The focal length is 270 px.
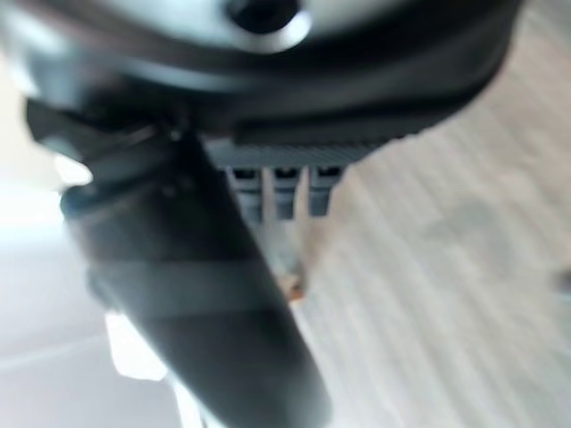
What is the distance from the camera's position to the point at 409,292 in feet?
2.58

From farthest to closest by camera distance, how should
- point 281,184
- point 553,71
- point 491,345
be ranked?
point 491,345
point 553,71
point 281,184

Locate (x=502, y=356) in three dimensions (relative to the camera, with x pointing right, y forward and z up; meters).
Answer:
(0.485, 0.600, -0.297)

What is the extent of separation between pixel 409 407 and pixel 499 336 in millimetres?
386

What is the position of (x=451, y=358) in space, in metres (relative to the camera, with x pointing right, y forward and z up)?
(0.431, 0.698, -0.348)

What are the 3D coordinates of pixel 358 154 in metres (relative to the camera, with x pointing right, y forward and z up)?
(0.019, 0.072, 0.018)

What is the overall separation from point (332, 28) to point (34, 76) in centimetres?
5.1

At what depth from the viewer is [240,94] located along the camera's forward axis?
0.05m

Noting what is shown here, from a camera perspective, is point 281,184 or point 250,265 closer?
point 250,265

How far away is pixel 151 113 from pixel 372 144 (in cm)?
4.9

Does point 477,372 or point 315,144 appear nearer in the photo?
point 315,144

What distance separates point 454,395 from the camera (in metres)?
0.70

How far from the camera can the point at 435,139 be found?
2.234ft

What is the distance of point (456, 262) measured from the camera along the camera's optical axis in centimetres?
66.4

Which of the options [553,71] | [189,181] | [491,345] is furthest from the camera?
[491,345]

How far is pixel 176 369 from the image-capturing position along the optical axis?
6.2 centimetres

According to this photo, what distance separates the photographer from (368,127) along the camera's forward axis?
60 millimetres

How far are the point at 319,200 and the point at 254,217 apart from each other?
0.129 ft

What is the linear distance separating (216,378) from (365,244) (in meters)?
0.89

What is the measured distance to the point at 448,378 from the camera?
0.71 m

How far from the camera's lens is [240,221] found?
67mm

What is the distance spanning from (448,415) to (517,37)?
90.4cm
